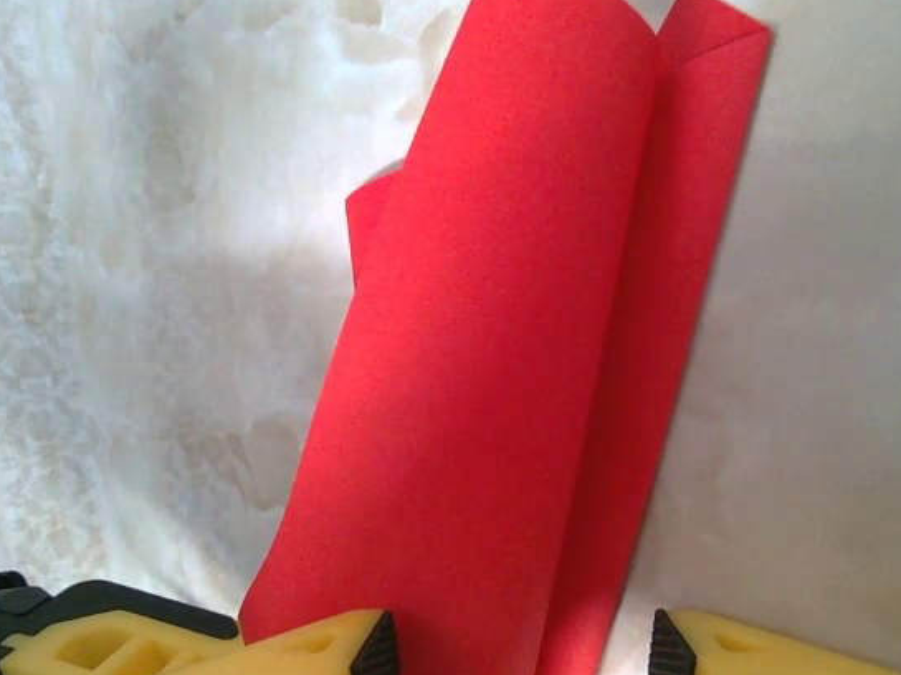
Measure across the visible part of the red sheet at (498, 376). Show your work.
Real size ≈ 5.0 cm
Edge pixels: (340, 334), (668, 421)
Size in the image = √((668 - 340)² + (421 - 334)²) = 339 px
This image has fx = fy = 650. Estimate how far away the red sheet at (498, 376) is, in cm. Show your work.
Depth = focal length × real size / size in the image = 650 × 5.0 / 339 = 9.6 cm
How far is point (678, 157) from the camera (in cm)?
8.1
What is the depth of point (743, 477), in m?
0.08
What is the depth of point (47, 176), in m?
0.26
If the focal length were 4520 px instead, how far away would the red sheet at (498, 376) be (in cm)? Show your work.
Depth = focal length × real size / size in the image = 4520 × 5.0 / 339 = 66.7 cm
